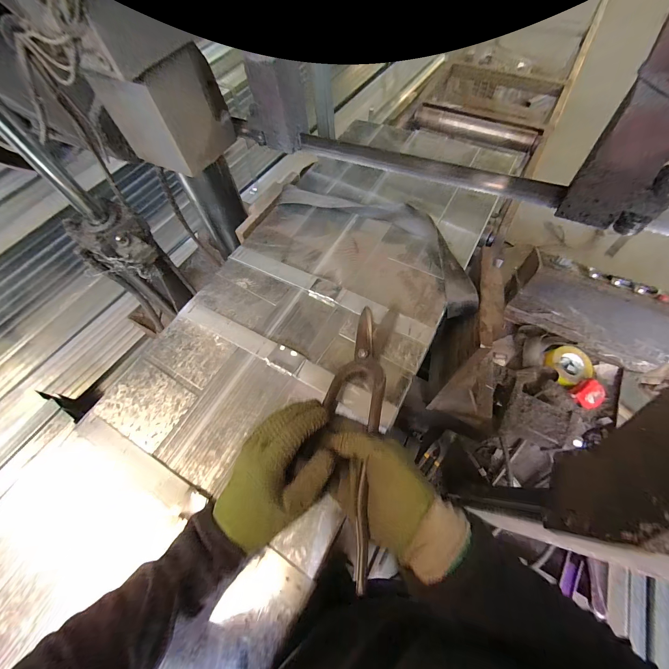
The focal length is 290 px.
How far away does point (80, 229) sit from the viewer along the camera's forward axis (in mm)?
550

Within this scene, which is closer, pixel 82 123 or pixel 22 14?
pixel 22 14

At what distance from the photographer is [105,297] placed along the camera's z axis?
143.9cm

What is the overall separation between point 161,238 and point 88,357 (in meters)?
0.706

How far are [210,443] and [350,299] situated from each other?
30.0 cm

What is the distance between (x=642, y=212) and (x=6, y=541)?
0.926 metres

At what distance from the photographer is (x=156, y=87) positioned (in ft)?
1.506

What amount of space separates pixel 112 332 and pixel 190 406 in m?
1.407

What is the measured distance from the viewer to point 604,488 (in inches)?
11.15

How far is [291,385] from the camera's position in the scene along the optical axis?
422mm

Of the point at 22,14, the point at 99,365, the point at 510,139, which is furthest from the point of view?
the point at 99,365

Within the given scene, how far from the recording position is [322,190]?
2.014ft

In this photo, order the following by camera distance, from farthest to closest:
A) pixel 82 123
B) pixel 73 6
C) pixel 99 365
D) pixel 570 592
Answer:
1. pixel 99 365
2. pixel 570 592
3. pixel 82 123
4. pixel 73 6

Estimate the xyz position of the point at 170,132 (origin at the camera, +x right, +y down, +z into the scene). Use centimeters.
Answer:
(-28.6, -35.3, 50.5)

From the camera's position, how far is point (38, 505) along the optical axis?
0.373m

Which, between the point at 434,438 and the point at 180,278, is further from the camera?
the point at 434,438

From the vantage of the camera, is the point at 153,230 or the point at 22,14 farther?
the point at 153,230

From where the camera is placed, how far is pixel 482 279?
49.4cm

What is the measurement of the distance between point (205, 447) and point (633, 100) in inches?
26.37

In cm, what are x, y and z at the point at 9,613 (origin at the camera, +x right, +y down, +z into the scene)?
(-37.3, 32.0, 33.2)

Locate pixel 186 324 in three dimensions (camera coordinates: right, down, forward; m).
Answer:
(-0.251, -0.018, 0.491)

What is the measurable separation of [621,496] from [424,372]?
585 millimetres

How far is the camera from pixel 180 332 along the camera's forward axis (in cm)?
48.4
